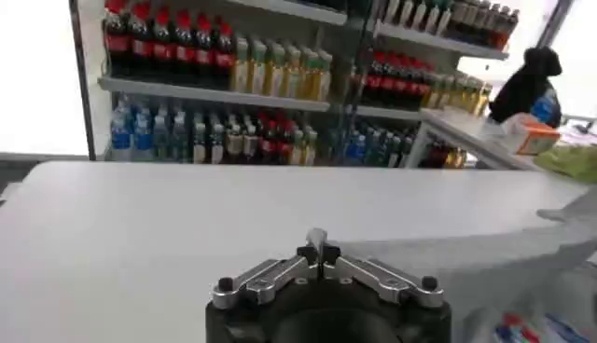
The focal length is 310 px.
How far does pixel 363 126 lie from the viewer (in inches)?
63.64

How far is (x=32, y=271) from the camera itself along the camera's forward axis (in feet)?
0.937

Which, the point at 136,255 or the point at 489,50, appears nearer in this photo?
the point at 136,255

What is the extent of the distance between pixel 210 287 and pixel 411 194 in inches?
16.34

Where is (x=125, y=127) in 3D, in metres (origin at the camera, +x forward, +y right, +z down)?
(1.157, -0.658, -0.183)

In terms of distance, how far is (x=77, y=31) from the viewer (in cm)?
89.5

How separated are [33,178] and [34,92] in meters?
1.518

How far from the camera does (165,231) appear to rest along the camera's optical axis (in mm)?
367

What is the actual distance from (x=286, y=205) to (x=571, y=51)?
353.0 cm

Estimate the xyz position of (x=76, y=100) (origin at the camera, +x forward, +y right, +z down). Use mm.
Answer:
(1577, -1155, -390)

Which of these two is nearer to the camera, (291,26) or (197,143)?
(197,143)

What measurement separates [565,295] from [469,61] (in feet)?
6.096

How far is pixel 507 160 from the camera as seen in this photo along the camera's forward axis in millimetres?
1007

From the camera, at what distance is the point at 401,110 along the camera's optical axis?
150.0 centimetres

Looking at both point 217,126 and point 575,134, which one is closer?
point 217,126

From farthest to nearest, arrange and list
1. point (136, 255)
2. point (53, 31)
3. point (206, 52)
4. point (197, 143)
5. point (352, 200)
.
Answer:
point (53, 31)
point (197, 143)
point (206, 52)
point (352, 200)
point (136, 255)

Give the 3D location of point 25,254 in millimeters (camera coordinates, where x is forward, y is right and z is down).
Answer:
(300, -269, 78)

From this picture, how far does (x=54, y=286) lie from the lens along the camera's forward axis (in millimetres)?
277

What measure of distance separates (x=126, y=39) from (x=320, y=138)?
0.857m

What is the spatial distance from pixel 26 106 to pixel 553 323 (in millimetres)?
2096

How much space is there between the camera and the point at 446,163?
1.786 m

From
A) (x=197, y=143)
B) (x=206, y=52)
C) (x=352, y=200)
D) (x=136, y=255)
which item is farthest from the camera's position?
(x=197, y=143)

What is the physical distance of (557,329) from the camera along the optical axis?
0.349 metres
